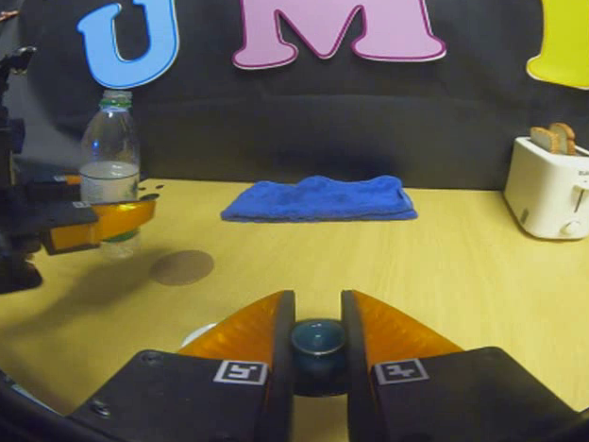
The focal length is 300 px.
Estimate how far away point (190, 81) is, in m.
0.55
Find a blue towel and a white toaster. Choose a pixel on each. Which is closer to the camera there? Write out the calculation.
Blue towel: at (316, 200), depth: about 55.0 cm
White toaster: at (555, 191), depth: about 33.0 cm
Depths: 33.0 < 55.0
Answer: white toaster
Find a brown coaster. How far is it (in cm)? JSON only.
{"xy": [182, 266], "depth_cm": 40.2}
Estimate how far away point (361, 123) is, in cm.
54.4
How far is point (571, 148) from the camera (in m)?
0.35
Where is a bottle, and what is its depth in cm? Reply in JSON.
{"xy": [98, 179], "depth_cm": 21.2}
